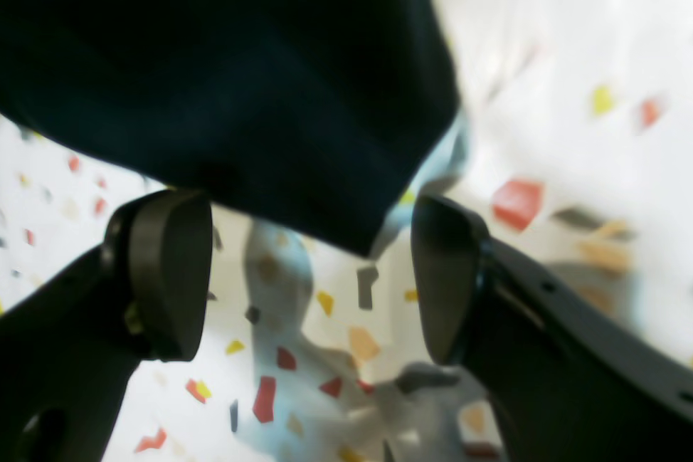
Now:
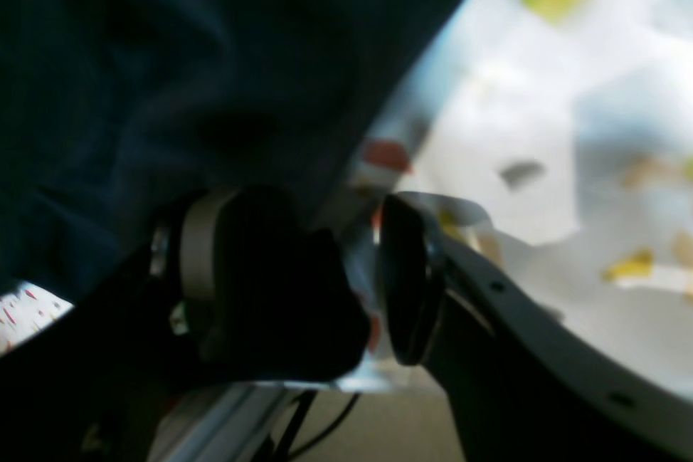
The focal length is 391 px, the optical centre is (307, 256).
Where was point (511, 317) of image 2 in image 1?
on the gripper
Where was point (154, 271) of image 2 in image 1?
on the gripper
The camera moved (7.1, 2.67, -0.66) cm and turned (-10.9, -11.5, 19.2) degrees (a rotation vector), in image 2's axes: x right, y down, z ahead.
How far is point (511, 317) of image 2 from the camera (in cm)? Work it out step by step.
Same point in image 1: it moves with the camera, so can't triangulate
Estimated depth ≈ 6.6 cm
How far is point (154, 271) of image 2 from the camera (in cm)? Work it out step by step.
Same point in image 1: it moves with the camera, so can't triangulate
Estimated depth ≈ 8.2 cm
